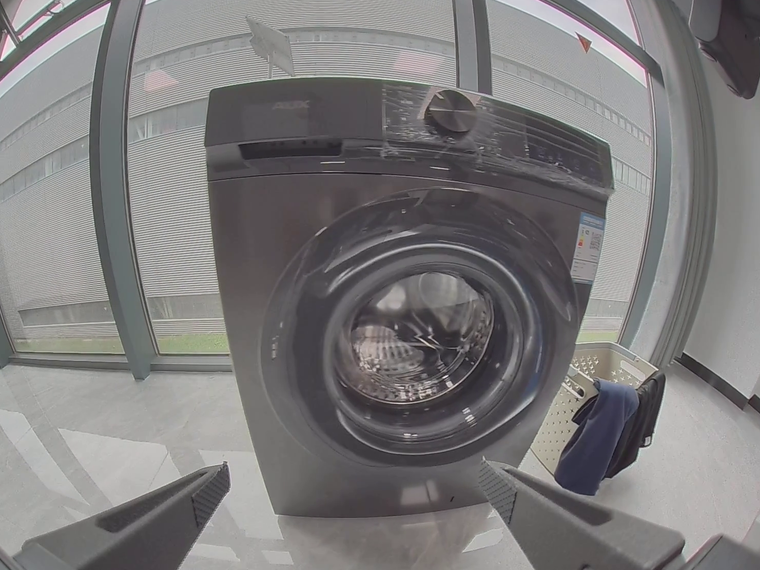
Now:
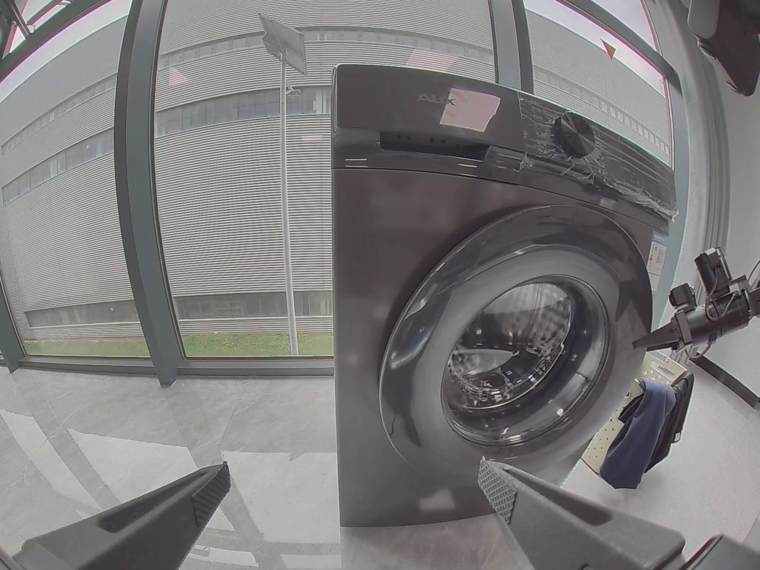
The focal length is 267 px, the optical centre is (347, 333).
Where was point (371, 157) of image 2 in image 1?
[235, 168]
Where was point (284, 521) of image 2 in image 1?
[225, 506]
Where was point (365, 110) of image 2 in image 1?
[227, 127]
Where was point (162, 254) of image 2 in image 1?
[136, 255]
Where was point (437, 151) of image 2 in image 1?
[294, 153]
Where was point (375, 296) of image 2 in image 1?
[254, 295]
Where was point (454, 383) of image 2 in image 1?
[358, 377]
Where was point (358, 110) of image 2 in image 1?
[221, 128]
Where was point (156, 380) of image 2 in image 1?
[131, 375]
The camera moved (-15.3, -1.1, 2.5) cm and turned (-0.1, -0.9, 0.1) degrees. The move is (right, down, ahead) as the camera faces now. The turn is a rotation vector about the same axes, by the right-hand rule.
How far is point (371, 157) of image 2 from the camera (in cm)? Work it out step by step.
In image 1: (235, 168)
Lens distortion: too large to triangulate
Estimated depth ≈ 24.8 cm
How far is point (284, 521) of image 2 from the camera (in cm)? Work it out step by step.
In image 1: (225, 506)
Lens distortion: too large to triangulate
Estimated depth ≈ 57.0 cm
